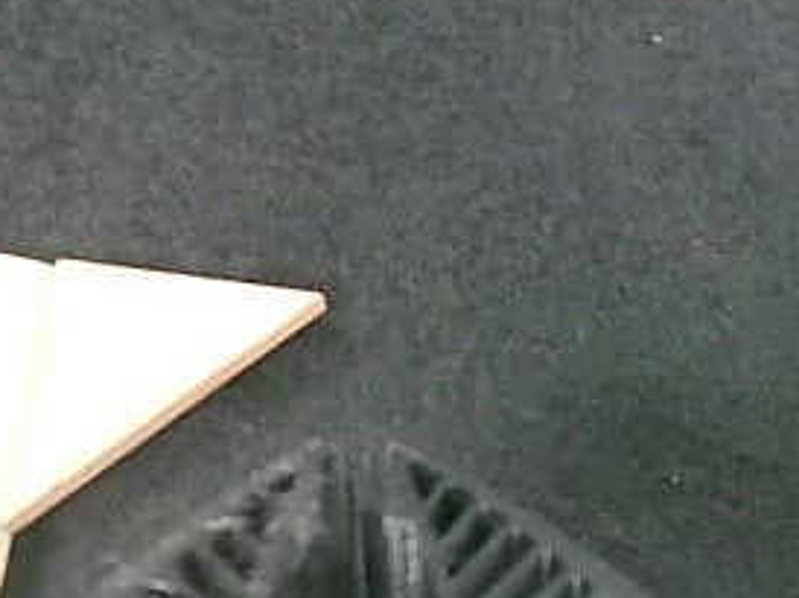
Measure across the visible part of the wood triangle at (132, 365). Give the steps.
Physical size ≈ 2.6 cm
Edge pixels: (58, 261), (173, 422)
Apparent size = √((173 − 58)² + (422 − 261)²) = 198 px
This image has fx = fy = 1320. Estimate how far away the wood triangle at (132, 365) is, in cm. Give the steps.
Distance from the camera = focal length × physical size ÷ apparent size = 1320 × 2.6 ÷ 198 = 17.3 cm
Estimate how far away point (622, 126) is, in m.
0.195
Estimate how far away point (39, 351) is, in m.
0.170
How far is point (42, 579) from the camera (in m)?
0.168
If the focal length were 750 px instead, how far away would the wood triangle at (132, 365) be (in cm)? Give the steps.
Distance from the camera = focal length × physical size ÷ apparent size = 750 × 2.6 ÷ 198 = 9.8 cm
